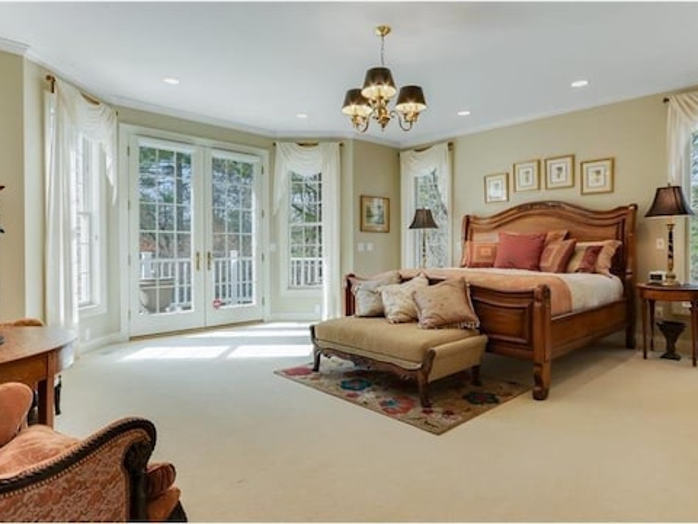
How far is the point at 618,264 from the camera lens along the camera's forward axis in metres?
4.68

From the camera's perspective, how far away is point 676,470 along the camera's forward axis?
7.02 feet

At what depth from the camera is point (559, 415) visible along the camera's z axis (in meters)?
2.88

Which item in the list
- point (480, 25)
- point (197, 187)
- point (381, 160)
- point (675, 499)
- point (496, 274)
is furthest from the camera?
point (381, 160)

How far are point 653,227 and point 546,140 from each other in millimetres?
1556

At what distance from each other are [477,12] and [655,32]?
1.42 m

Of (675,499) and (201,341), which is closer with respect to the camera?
(675,499)

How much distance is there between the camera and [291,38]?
3504 mm

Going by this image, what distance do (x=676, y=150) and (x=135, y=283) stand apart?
5.85 meters

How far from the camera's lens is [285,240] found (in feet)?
21.4

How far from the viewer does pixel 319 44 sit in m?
3.59

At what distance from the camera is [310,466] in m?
2.28

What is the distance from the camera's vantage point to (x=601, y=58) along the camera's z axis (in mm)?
3814

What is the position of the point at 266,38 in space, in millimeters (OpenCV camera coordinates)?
(-617, -1686, 3514)

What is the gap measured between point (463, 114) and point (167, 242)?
12.7ft

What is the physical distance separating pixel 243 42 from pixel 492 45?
194cm

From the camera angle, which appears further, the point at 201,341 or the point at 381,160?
the point at 381,160

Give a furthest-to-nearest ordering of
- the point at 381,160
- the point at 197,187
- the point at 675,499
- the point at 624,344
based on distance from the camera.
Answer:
the point at 381,160 > the point at 197,187 > the point at 624,344 > the point at 675,499

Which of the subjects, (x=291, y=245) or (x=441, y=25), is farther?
(x=291, y=245)

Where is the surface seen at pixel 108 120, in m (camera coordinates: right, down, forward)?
(-2.51, -1.48, 4.93)

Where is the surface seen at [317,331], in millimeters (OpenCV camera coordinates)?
(-253, 567, 3806)

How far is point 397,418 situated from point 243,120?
441 centimetres

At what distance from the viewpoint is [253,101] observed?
5099 mm
